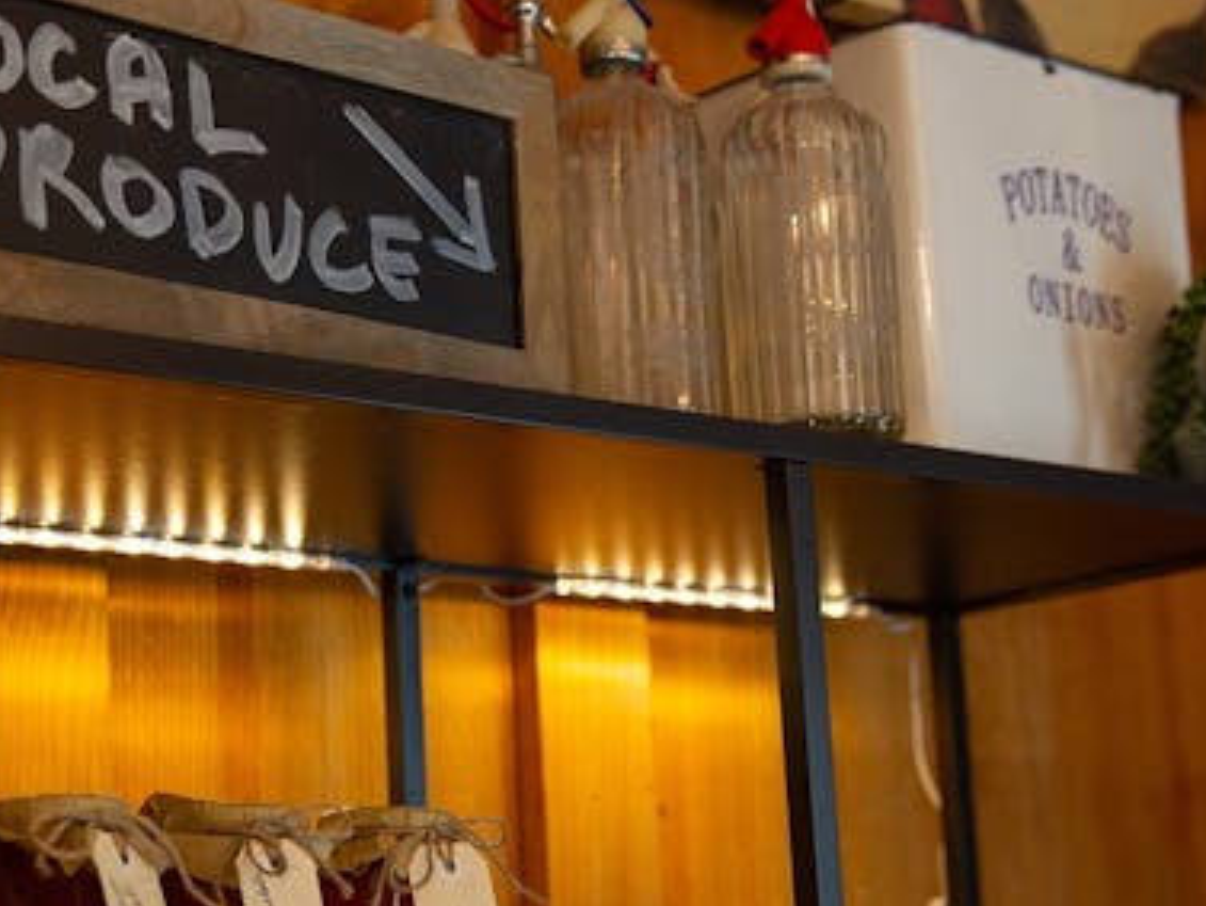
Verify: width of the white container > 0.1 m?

yep

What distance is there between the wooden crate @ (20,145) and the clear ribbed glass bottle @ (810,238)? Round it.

around 0.6 m

